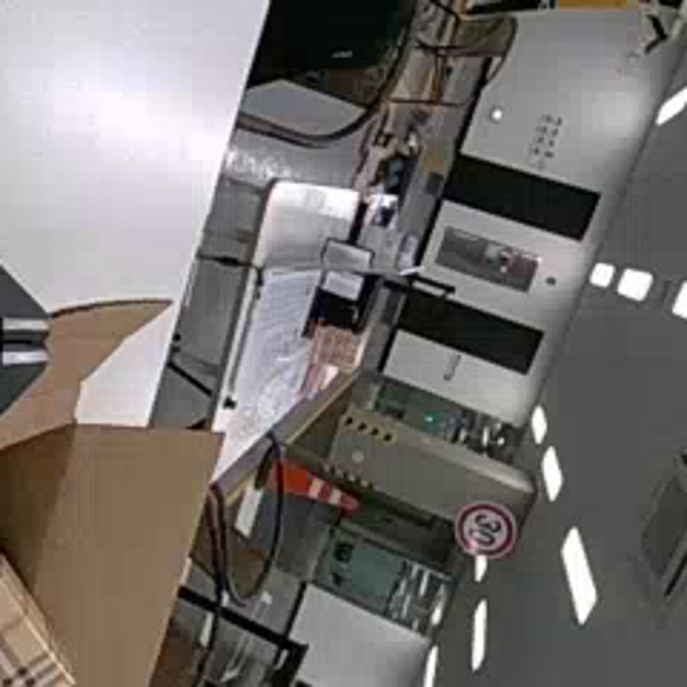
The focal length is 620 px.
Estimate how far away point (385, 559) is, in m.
11.043
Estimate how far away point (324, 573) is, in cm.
1113.7
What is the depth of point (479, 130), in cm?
954.9
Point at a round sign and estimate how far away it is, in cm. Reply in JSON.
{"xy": [485, 525], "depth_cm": 469.4}
